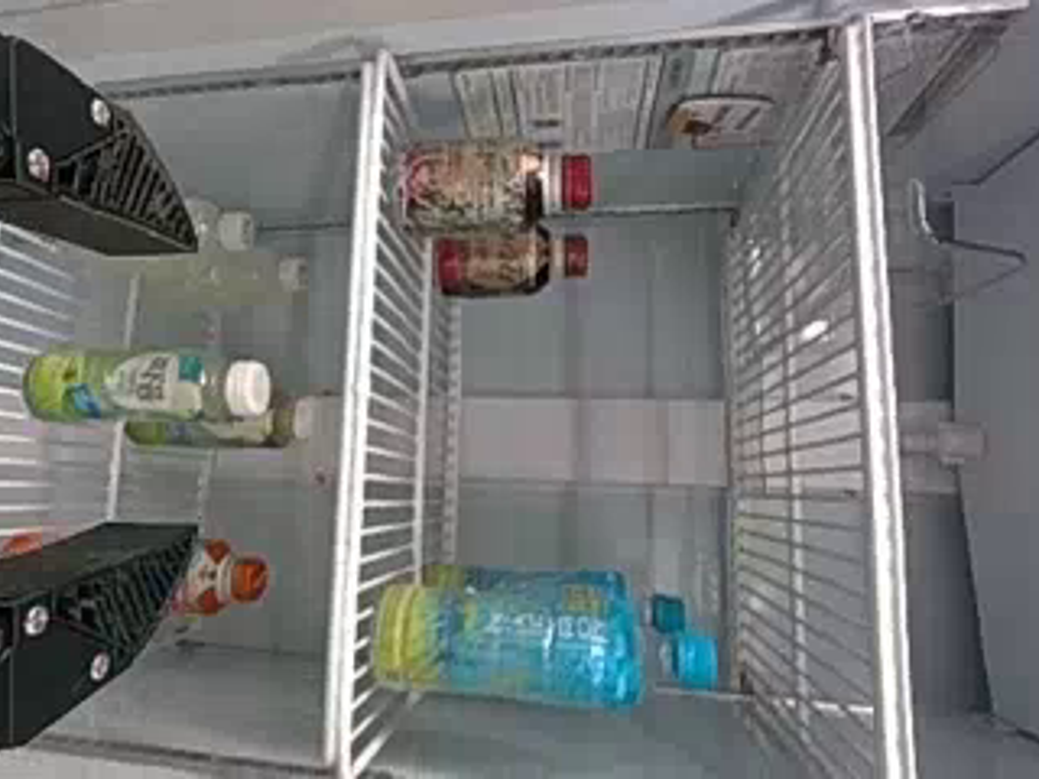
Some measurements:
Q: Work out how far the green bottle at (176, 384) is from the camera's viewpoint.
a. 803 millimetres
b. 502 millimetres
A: b
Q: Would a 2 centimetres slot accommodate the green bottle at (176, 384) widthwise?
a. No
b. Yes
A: a
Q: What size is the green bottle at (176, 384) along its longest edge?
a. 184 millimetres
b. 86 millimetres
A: a
